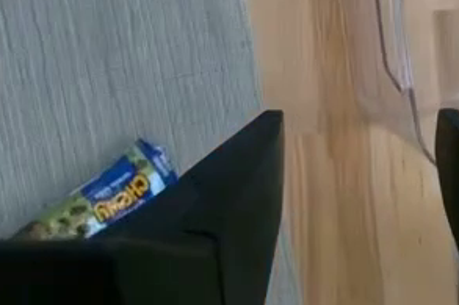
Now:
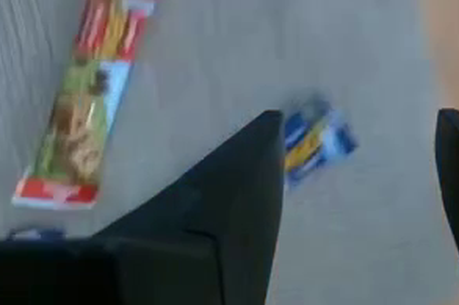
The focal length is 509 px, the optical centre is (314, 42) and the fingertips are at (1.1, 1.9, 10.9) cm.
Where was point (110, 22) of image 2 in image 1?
out of view
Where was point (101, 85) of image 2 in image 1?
out of view
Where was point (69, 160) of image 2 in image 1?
out of view
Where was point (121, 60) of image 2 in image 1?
out of view
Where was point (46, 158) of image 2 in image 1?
out of view
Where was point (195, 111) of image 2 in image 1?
[11, 157]
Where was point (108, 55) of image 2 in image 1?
out of view
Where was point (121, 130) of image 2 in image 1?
out of view
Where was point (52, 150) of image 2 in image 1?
out of view
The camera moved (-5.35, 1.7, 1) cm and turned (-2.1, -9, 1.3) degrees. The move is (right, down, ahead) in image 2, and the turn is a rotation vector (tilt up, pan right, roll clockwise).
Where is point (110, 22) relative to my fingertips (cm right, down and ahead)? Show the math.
Same point in image 1: out of view, so can't triangulate
Depth by eye: about 29.2 cm
Right of the camera = (x - centre x) * depth / focal length = (110 - 314) * 29.2 / 509 = -11.7 cm
Down from the camera = (y - centre y) * depth / focal length = (22 - 42) * 29.2 / 509 = -1.1 cm
From the fingertips = (right, down, depth) - fingertips = (-11.7, -1.1, 29.2) - (1.1, 1.9, 10.9) = (-12.8, -3.0, 18.3) cm
Between the fingers? no
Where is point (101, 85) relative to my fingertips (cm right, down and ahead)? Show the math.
Same point in image 1: out of view, so can't triangulate
Depth by eye: about 29.0 cm
Right of the camera: about -12.3 cm
Down from the camera: about 2.5 cm
From the fingertips = (right, down, depth) - fingertips = (-12.3, 2.5, 29.0) - (1.1, 1.9, 10.9) = (-13.4, 0.6, 18.1) cm
Between the fingers? no
